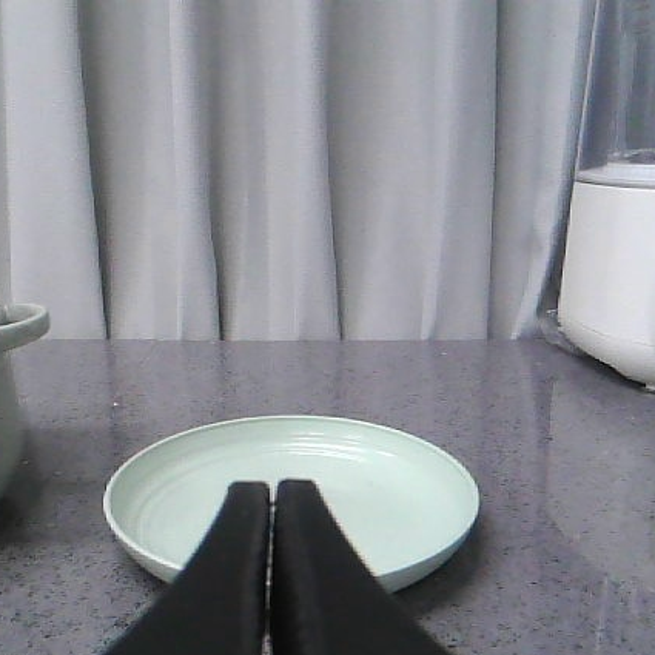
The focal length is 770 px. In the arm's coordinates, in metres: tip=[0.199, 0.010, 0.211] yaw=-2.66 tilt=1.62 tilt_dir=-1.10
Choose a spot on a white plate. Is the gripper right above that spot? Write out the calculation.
White plate: pixel (403, 500)
Spot straight below the gripper: below the image
Error right in the image ≈ 0.072 m
Error up in the image ≈ 0.272 m
Image right, in the arm's axes = (cos(yaw), sin(yaw)) = (cos(-2.66), sin(-2.66)) = (-0.886, -0.463)
Image up, in the arm's axes = (-sin(yaw), cos(yaw)) = (0.463, -0.886)
Move = error right × image right + error up × image up = 0.072 × (-0.886, -0.463) + 0.272 × (0.463, -0.886) = (0.062, -0.274) m
New position = tip + move = (0.199, 0.010) + (0.062, -0.274) = (0.261, -0.264) m
Distance to move = √(0.062² + (-0.274)²) = 0.281 m
Lined up (within 0.02 m)? 0.281 ≥ 0.02, so no
